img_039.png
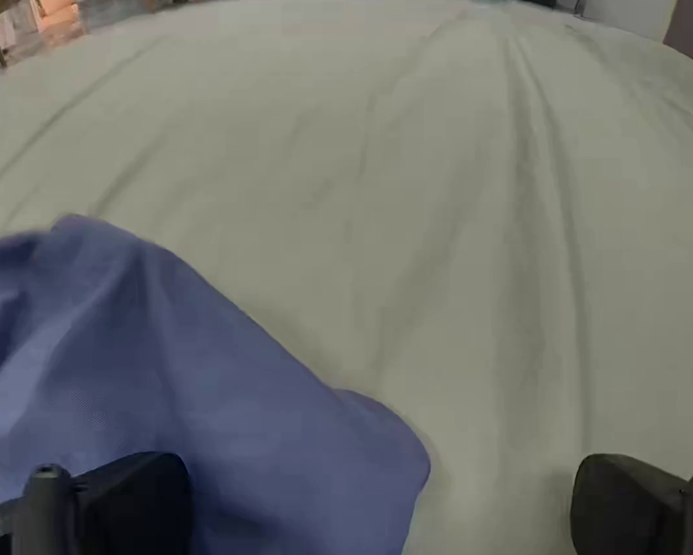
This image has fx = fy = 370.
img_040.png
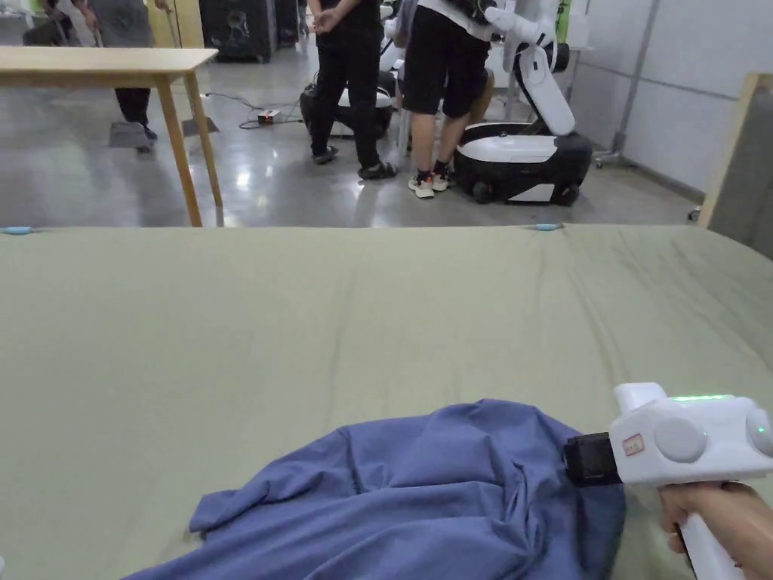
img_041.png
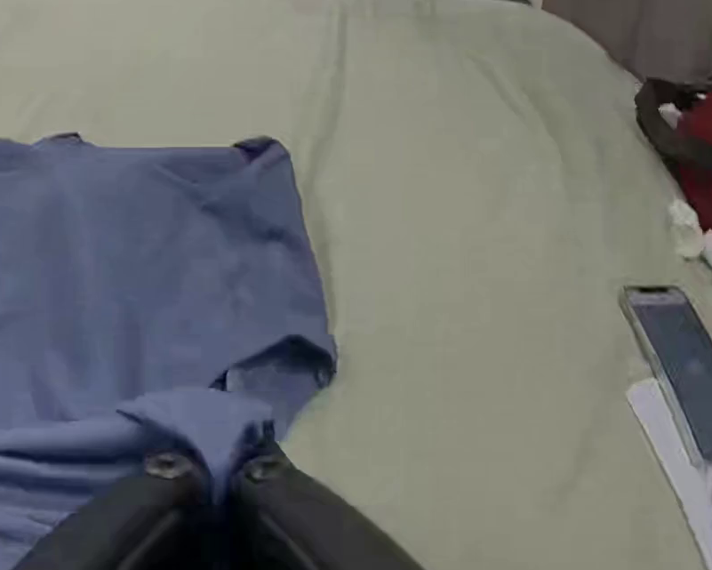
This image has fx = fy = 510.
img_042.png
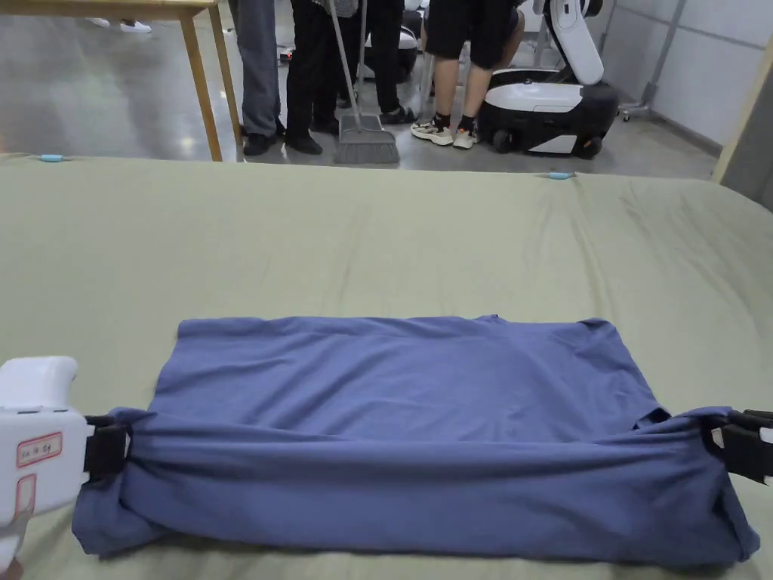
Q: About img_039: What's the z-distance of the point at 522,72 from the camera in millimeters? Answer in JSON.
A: {"estimate_mm": 275}
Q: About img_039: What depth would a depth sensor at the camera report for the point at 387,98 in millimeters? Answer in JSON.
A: {"estimate_mm": 234}
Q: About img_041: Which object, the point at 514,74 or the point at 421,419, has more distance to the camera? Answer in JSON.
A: {"estimate": "point at 514,74"}
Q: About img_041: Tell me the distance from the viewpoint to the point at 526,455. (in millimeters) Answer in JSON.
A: {"estimate_mm": 259}
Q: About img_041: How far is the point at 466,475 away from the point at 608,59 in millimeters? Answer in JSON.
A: {"estimate_mm": 749}
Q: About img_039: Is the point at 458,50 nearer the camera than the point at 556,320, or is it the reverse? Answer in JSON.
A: {"estimate": "point at 556,320"}
